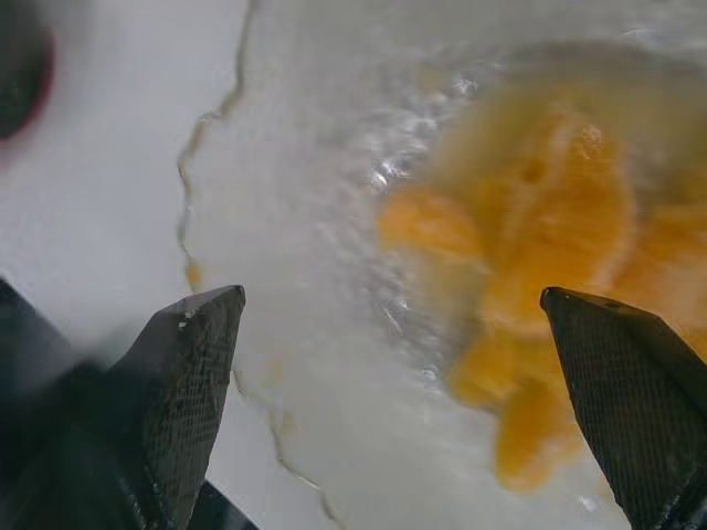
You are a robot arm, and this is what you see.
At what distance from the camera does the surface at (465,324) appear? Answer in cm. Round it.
15 centimeters
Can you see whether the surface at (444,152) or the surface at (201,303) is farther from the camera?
The surface at (444,152)
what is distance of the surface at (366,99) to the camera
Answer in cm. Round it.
17 centimeters
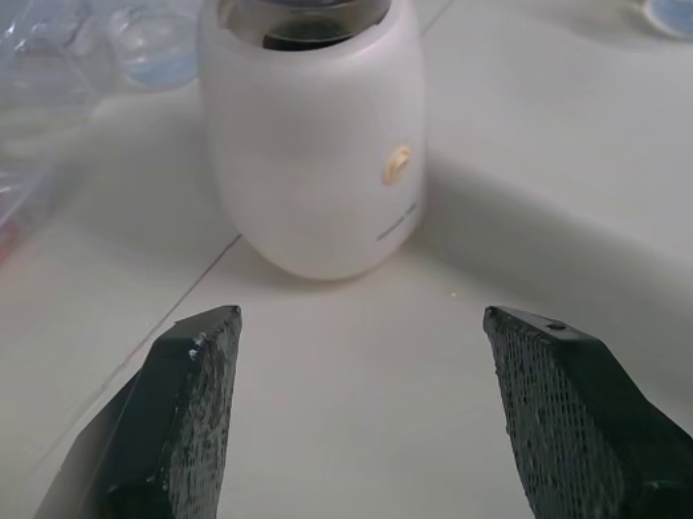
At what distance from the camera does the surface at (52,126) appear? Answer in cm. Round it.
43 centimeters
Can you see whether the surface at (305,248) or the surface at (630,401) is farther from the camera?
The surface at (305,248)
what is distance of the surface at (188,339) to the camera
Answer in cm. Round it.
7 centimeters
